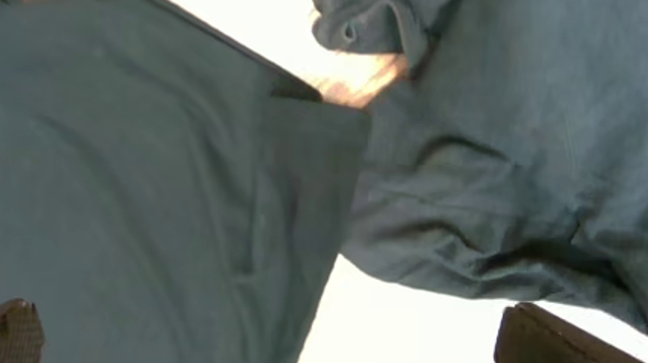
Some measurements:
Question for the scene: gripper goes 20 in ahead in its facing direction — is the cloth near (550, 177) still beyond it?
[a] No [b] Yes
[a] No
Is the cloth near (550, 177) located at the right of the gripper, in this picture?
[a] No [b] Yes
[b] Yes
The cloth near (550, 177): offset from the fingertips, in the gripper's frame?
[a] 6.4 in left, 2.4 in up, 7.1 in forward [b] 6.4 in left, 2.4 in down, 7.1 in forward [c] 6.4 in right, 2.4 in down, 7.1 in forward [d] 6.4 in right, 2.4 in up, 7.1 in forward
[c] 6.4 in right, 2.4 in down, 7.1 in forward
